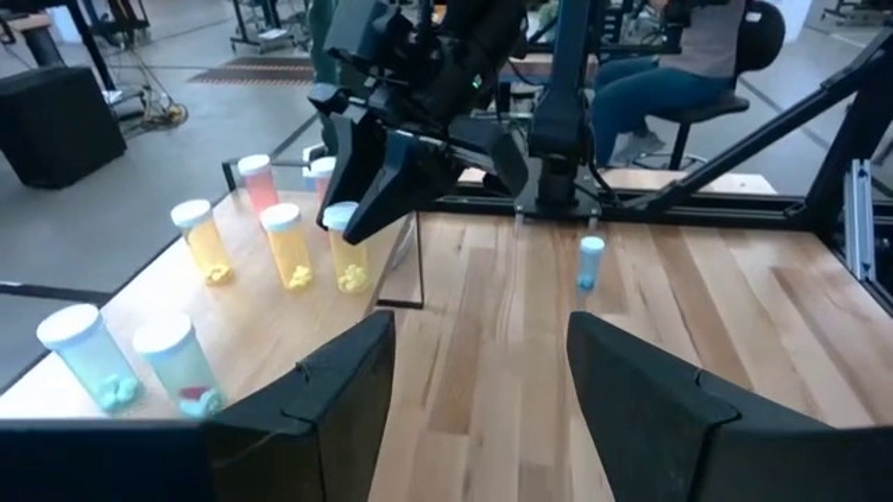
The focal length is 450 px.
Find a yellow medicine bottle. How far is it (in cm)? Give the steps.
Location: (281, 216)
Endpoints: (277, 204), (295, 288)
Apparent size = √((295 - 277)² + (288 - 204)²) = 86 px
True size ≈ 6.5 cm
Distance = focal length × true size / apparent size = 450 × 6.5 / 86 = 34.0 cm
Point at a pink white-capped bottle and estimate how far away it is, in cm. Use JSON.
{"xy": [256, 169], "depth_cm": 38.0}
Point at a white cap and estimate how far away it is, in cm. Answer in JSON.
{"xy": [73, 321], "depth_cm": 22.8}
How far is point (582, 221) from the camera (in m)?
0.672
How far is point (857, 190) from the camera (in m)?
0.568
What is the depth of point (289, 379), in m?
0.069
